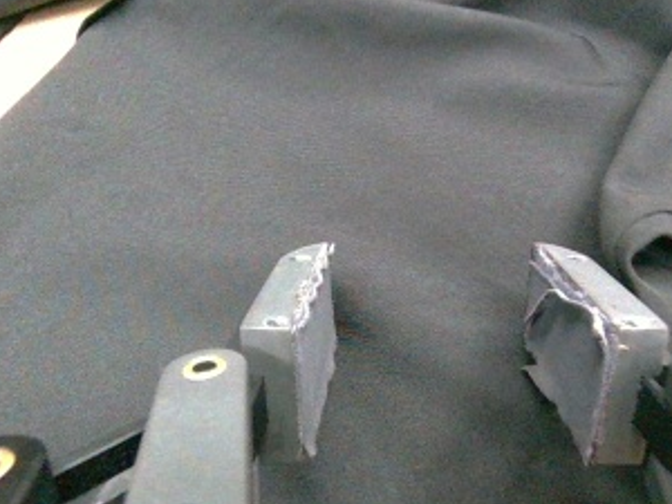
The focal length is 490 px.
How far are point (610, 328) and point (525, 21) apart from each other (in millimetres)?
165

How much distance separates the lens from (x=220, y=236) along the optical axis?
0.18 m

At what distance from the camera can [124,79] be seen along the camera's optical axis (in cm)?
22.4

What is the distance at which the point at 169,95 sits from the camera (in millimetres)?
217

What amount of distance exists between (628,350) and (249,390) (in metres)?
0.05

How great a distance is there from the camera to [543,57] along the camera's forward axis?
7.32 inches

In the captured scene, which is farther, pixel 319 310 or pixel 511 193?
pixel 511 193

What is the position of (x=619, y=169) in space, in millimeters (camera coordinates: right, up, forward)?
(95, 28, 154)

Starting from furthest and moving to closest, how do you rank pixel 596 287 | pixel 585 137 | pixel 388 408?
pixel 585 137
pixel 388 408
pixel 596 287

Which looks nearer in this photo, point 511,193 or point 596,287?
point 596,287

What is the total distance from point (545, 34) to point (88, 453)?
204 millimetres

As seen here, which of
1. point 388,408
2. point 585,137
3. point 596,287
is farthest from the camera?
point 585,137

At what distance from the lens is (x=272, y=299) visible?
3.32 inches

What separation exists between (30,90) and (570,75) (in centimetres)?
22.9

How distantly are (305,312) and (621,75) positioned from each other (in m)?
0.17

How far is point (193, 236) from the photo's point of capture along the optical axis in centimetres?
17.6

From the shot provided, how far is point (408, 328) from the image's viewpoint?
13.6 centimetres

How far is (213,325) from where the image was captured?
157mm

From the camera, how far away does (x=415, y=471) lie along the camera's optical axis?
0.13m

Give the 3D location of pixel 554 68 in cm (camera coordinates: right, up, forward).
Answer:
(8.6, 7.3, 18.3)

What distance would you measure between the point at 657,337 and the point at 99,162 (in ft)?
0.65

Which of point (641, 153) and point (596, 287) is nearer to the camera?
point (596, 287)

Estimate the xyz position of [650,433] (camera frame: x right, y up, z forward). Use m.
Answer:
(0.045, -0.026, 0.064)
